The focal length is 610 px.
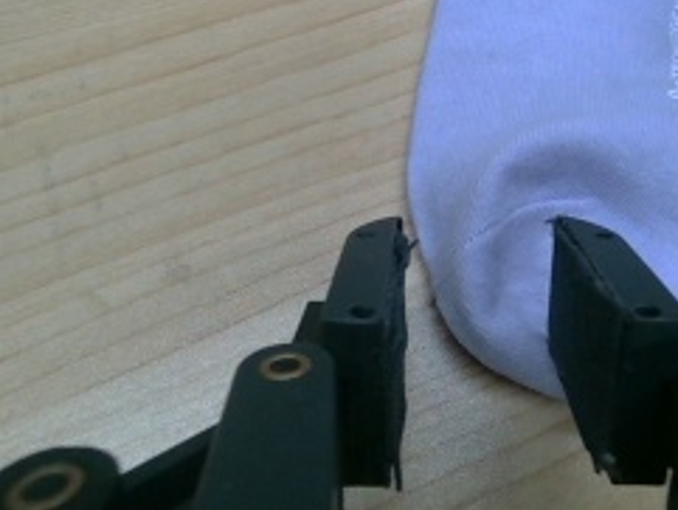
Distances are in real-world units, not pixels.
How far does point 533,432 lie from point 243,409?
0.222 ft

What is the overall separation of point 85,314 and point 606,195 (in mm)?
101

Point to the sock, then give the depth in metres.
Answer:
(609, 66), 0.130 metres

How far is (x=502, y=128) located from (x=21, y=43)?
116 millimetres

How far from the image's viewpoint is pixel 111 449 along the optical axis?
11.5 centimetres

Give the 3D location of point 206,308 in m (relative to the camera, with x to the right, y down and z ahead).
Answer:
(-0.025, 0.010, 0.124)

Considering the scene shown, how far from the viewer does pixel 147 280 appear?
12.7 cm

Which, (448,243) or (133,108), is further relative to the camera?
(133,108)

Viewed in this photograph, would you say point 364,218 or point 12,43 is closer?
point 364,218

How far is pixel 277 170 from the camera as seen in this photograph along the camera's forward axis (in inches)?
5.33

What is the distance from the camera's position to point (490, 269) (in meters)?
0.098

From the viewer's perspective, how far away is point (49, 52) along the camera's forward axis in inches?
5.97

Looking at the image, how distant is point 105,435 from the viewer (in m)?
0.116

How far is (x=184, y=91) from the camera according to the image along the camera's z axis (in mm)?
145

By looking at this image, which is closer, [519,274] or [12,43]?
[519,274]

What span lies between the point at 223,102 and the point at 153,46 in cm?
2.5

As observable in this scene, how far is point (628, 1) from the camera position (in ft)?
0.463

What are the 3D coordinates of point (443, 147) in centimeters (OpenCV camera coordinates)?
(2.2, -2.3, 12.7)
